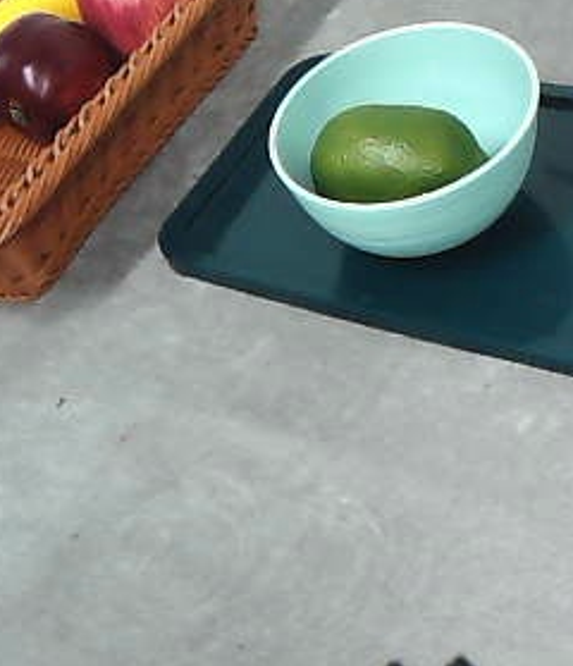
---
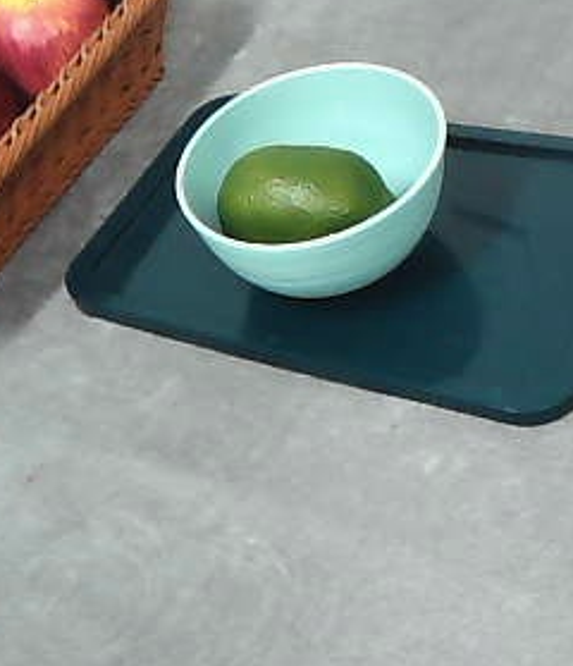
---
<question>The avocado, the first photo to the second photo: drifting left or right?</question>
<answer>left</answer>
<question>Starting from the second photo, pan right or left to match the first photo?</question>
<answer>left</answer>
